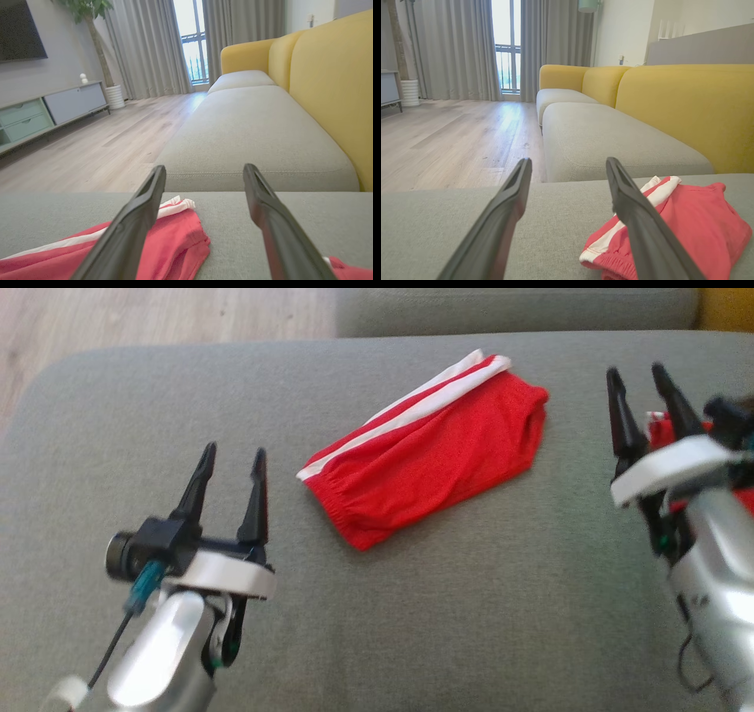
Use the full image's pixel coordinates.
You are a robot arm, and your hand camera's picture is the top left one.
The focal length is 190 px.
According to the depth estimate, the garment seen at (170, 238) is 24.8 centimetres from the camera.
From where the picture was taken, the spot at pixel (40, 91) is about 237.5 centimetres away.
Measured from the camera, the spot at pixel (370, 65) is 41.1 centimetres away.
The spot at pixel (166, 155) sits 60.2 centimetres from the camera.
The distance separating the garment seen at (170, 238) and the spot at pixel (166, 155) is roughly 36.5 centimetres.
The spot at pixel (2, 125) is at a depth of 173.9 centimetres.
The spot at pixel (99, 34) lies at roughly 322.8 centimetres from the camera.
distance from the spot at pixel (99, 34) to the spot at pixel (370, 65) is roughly 365.7 centimetres
